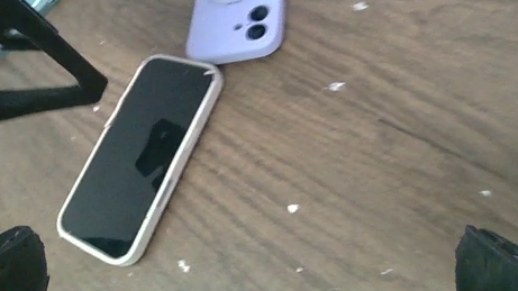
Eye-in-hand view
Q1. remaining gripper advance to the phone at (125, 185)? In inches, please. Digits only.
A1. 6.9

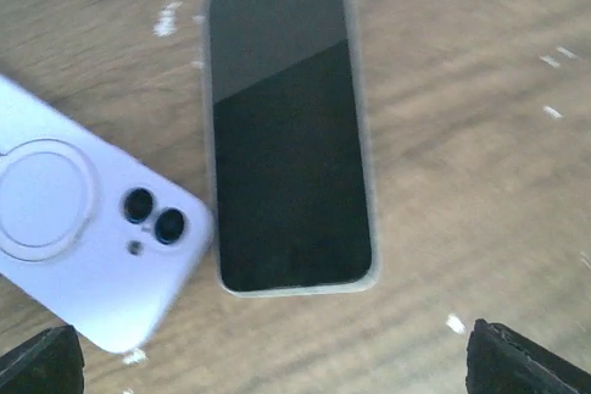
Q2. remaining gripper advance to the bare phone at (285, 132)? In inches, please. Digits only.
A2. 5.3

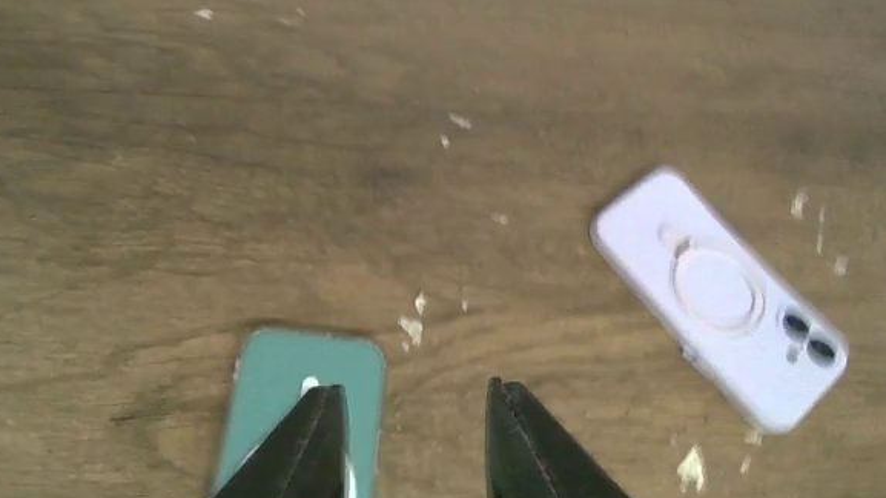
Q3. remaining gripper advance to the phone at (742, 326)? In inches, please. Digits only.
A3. 8.1

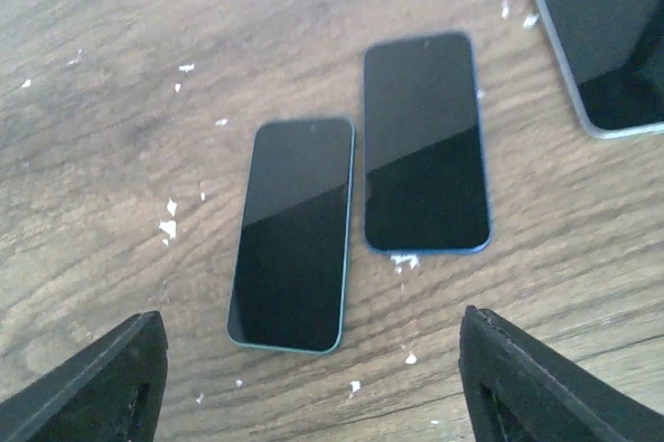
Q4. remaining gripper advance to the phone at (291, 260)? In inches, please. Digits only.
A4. 5.8

